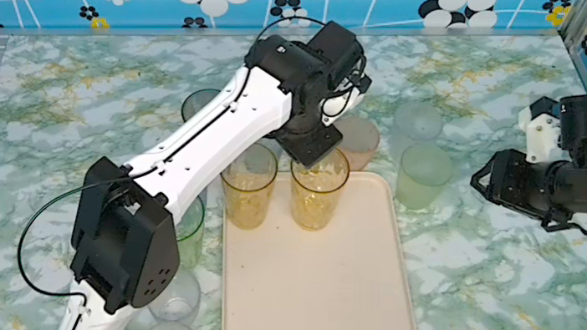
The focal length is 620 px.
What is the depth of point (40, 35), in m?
1.248
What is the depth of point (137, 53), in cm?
119.5
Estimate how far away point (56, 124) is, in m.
1.097
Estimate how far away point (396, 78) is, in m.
1.154
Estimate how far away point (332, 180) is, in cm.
93.3
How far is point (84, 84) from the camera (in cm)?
115.1
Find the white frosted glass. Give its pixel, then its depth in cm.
(416, 122), 103.1 cm
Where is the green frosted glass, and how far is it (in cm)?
(417, 190), 99.2 cm
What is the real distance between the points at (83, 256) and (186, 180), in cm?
12.9
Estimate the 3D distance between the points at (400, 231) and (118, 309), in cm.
52.1
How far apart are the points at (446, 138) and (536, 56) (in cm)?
28.5
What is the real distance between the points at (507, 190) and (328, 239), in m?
0.307
